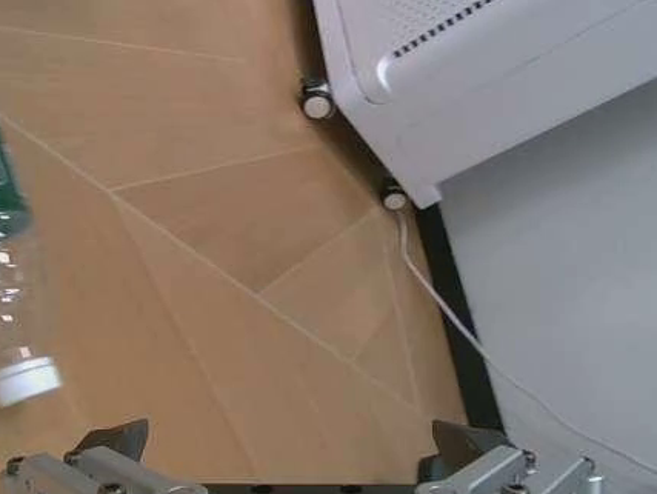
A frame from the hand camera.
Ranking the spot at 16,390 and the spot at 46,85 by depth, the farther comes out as the spot at 46,85.
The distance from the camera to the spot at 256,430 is 52.0 cm.
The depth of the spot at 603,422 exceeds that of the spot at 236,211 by 33.2 cm.
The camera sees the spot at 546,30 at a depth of 92.0 cm.
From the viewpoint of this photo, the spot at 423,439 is 87.4 cm away.
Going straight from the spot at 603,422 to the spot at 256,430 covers 69.6 cm.
